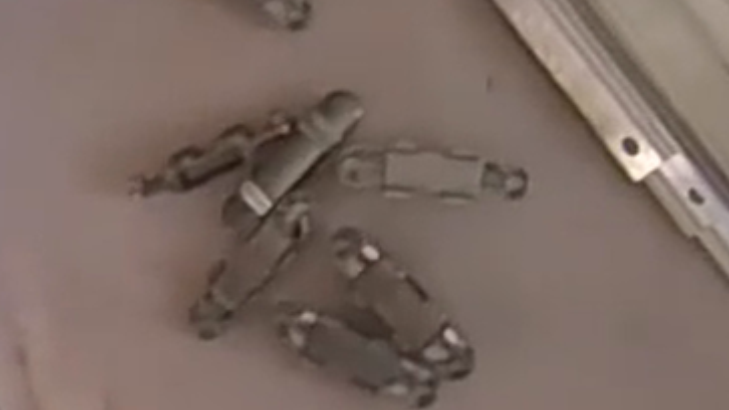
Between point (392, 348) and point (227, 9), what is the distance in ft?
0.420

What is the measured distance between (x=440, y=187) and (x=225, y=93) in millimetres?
83

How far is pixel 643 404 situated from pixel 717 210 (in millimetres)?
68

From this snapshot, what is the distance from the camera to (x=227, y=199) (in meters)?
0.507

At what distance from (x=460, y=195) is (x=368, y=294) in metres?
0.045

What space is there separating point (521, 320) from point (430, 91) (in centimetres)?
8.0

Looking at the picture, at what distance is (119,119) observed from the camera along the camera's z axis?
20.24 inches

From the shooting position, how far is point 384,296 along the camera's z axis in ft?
1.627

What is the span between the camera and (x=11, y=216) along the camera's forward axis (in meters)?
0.515

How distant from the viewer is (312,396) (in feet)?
1.655

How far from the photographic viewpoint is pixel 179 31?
0.514 metres

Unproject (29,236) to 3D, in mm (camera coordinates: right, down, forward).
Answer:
(-116, 11, 514)

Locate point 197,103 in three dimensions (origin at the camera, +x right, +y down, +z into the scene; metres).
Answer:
(-0.057, -0.035, 0.512)

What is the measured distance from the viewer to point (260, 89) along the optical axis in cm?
51.0

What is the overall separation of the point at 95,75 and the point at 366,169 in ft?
0.333

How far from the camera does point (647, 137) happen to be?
1.592 feet

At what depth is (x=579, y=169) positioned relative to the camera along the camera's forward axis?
49.2 centimetres

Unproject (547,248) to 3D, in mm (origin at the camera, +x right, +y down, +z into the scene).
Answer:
(59, 14, 493)
